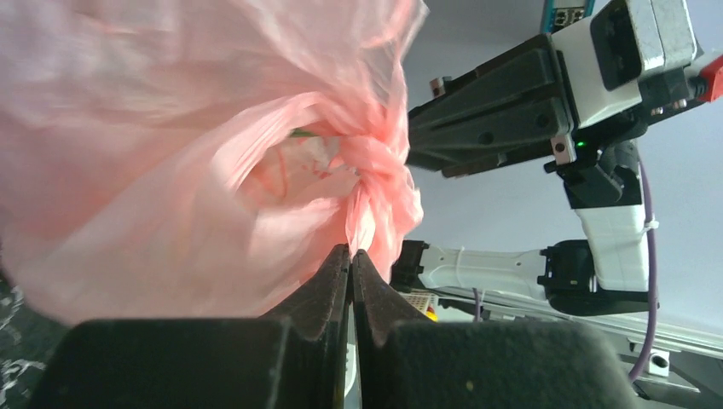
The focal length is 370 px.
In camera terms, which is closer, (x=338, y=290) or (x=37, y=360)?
(x=338, y=290)

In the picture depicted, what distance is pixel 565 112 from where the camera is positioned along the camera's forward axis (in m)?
0.214

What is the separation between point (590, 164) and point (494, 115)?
12.8cm

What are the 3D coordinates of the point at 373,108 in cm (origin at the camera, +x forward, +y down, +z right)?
(18.0, -4.9, 0.9)

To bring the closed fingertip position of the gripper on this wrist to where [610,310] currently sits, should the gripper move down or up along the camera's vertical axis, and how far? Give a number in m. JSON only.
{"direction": "down", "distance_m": 0.114}

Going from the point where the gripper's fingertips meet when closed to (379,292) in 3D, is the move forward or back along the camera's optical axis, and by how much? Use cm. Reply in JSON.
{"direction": "back", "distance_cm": 5.7}

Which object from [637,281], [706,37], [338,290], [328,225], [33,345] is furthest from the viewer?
[706,37]

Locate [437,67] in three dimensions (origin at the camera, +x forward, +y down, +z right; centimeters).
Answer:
(76.0, -29.1, 17.2)

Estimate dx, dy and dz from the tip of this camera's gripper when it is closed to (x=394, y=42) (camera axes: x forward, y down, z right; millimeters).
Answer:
(35, -101, 22)

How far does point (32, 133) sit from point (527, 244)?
3.014ft

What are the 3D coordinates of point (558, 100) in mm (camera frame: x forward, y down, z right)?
(212, -63, 118)

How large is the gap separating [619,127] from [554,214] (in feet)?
1.998

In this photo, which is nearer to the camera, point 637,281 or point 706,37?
point 637,281

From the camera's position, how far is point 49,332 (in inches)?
9.02

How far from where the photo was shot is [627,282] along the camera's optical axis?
1.431 ft

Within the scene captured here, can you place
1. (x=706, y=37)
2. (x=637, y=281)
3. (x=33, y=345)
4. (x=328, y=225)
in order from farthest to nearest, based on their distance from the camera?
(x=706, y=37)
(x=637, y=281)
(x=33, y=345)
(x=328, y=225)

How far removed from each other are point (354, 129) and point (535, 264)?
460 millimetres

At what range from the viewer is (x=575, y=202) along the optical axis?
344 millimetres

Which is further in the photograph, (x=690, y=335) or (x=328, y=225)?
(x=690, y=335)

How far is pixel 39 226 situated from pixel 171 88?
0.341 ft

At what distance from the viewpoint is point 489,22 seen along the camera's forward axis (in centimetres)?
68.3

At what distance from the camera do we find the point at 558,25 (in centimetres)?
38.6

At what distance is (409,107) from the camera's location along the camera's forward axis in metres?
0.825

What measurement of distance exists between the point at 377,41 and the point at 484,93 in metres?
0.082

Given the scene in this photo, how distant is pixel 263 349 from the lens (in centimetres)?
3.2

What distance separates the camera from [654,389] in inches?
30.87

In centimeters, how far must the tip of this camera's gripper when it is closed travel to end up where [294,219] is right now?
2.8
